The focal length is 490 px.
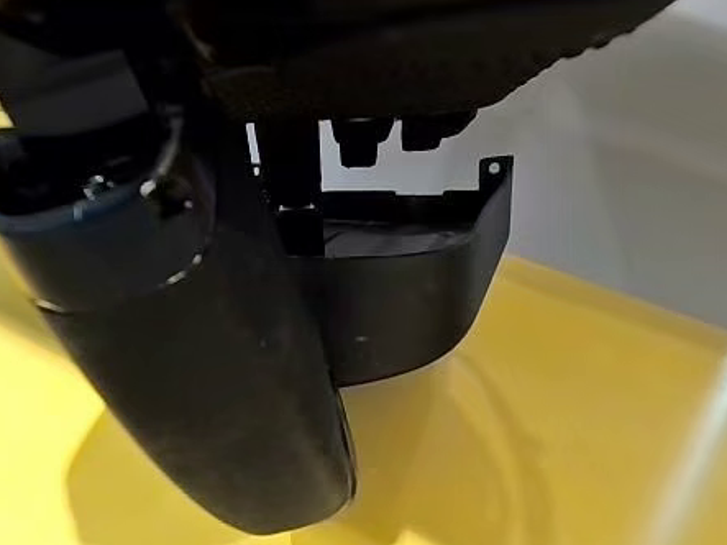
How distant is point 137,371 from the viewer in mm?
60

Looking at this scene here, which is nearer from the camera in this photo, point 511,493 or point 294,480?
point 294,480

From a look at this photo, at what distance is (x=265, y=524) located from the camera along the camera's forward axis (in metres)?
0.08

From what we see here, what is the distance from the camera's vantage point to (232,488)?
0.07 metres

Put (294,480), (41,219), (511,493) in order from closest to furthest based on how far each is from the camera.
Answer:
(41,219) < (294,480) < (511,493)

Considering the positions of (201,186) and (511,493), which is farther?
(511,493)

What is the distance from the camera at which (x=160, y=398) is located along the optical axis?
62 millimetres

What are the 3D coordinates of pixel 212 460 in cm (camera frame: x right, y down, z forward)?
(-2.2, 2.8, 6.9)

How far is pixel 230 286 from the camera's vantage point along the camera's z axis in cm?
6.1

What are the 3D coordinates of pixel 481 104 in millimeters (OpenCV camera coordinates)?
(15, -21, 65)

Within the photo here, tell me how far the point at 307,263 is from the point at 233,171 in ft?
0.09

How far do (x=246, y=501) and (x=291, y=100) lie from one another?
6.0 cm

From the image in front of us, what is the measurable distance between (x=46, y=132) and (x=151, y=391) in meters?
0.03

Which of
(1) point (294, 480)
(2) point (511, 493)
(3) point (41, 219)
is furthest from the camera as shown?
(2) point (511, 493)

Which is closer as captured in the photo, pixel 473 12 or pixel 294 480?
pixel 473 12

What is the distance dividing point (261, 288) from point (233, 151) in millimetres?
18

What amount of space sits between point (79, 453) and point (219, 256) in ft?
0.28

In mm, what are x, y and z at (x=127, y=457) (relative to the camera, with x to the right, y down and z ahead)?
(-57, 45, 114)

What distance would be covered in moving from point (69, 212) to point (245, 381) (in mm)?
30

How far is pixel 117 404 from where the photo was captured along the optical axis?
63mm

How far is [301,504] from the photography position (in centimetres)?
7.9

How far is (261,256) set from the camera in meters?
0.06

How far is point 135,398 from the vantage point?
0.06 m
